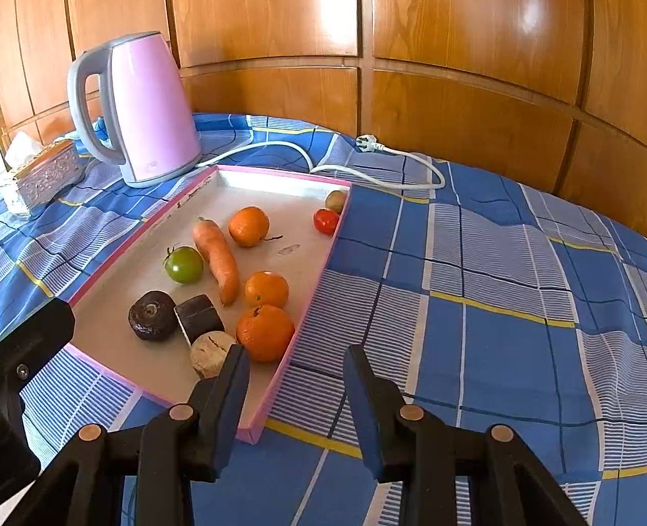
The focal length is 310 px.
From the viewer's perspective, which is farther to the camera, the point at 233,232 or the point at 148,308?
the point at 233,232

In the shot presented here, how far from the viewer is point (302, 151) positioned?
0.490 metres

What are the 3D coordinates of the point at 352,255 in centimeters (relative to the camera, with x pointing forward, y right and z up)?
(30.7, 2.9, 0.7)

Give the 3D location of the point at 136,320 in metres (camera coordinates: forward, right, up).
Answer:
(0.199, -0.138, -0.043)

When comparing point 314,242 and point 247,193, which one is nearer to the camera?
point 314,242

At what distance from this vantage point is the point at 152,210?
14.27 inches

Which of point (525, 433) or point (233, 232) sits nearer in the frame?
point (525, 433)

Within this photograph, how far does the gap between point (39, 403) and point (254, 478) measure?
0.617ft

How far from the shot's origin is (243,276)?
0.273 meters

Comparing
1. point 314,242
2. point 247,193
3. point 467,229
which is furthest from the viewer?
point 247,193

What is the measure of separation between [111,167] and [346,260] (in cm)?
52.2

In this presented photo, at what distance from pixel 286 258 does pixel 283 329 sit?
0.359 ft

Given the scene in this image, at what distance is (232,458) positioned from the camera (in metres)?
0.154

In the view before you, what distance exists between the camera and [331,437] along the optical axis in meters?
0.169

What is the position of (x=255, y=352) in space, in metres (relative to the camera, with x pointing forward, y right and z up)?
(0.190, -0.043, -0.057)

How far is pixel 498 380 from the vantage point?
19.9 centimetres

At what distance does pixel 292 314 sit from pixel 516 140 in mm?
477

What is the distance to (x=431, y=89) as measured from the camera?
43.2 centimetres

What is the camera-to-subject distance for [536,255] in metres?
0.307

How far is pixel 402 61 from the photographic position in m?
0.421

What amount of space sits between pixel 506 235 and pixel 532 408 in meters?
0.226

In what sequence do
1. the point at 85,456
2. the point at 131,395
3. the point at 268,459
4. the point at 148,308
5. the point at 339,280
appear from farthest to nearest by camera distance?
the point at 339,280, the point at 148,308, the point at 131,395, the point at 268,459, the point at 85,456

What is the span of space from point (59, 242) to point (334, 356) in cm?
40.3
